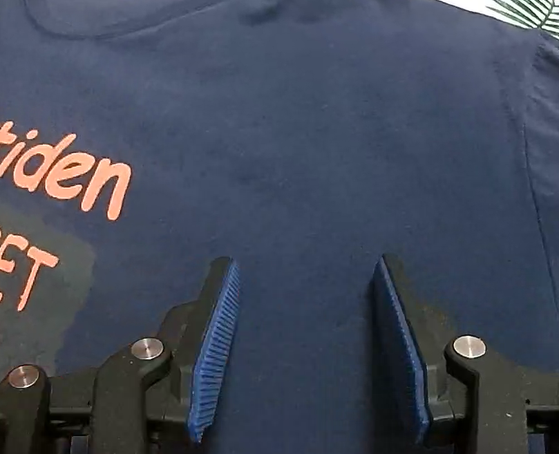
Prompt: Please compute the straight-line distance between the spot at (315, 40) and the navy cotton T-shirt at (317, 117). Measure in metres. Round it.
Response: Best guess: 0.05m.

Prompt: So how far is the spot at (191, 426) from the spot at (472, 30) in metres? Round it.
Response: They're about 0.20m apart.

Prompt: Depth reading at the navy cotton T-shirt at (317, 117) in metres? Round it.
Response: It's about 0.16m away.

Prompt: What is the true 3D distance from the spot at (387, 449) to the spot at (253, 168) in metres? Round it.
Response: Best guess: 0.10m.

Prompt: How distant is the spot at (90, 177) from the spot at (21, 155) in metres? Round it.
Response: Just about 0.05m.

